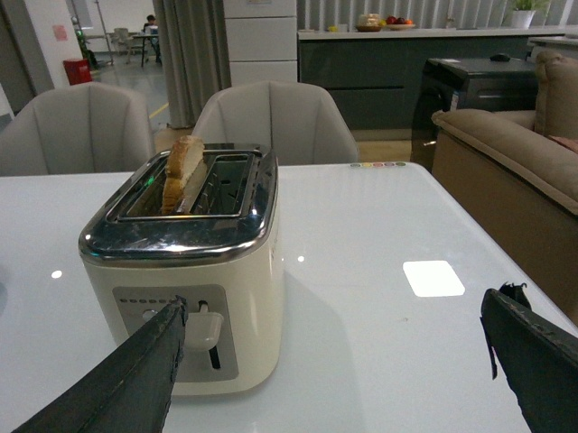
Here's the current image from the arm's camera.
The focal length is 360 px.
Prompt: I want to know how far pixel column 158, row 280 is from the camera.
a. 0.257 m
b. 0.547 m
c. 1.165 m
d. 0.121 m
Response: a

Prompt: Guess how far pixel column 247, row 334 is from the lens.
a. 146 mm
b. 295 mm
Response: b

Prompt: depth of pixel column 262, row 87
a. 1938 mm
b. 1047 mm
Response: b

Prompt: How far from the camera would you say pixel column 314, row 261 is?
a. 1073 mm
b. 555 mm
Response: b

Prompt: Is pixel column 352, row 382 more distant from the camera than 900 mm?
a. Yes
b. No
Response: b

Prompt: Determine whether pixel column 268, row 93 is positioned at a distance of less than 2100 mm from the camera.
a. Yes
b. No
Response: a

